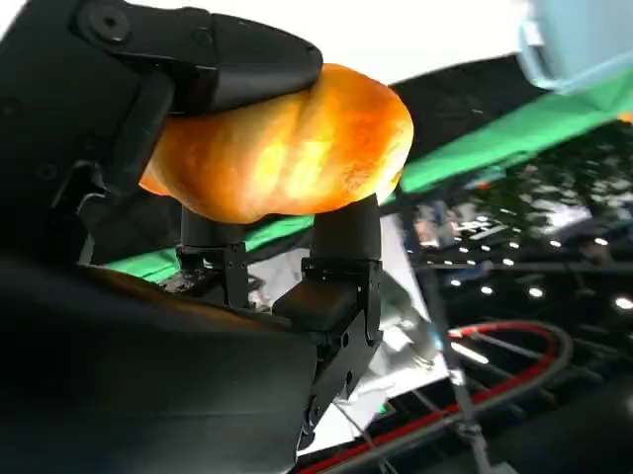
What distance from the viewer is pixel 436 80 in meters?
0.641

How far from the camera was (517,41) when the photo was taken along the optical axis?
1.213ft

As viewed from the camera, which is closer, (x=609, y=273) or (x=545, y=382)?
(x=545, y=382)

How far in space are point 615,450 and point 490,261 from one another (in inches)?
98.10

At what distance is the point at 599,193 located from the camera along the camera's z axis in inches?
172.45

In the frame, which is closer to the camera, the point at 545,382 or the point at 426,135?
the point at 426,135

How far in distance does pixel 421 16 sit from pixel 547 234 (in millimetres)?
5224

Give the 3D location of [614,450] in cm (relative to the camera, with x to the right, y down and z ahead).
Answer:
(229.4, 162.4, 296.2)

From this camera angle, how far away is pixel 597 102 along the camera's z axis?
33.80 inches

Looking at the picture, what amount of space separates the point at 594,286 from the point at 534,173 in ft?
5.061

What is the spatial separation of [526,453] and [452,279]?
2.454 m

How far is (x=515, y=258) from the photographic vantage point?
4.916 meters

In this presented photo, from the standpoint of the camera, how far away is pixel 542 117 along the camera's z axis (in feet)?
2.782

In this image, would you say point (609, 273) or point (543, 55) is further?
point (609, 273)

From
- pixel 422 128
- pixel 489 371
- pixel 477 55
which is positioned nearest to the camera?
pixel 477 55

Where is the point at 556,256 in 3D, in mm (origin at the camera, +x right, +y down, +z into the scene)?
(2962, 193, 4755)

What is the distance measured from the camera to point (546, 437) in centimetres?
311.4

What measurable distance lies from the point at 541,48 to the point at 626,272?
532.6 cm

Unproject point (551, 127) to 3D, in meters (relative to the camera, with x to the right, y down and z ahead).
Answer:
(0.528, -0.255, 0.864)

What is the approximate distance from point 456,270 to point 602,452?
8.491ft

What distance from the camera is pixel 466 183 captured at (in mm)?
1283

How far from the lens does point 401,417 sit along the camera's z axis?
387.3cm

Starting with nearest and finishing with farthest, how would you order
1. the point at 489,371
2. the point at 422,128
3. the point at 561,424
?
the point at 422,128 < the point at 561,424 < the point at 489,371
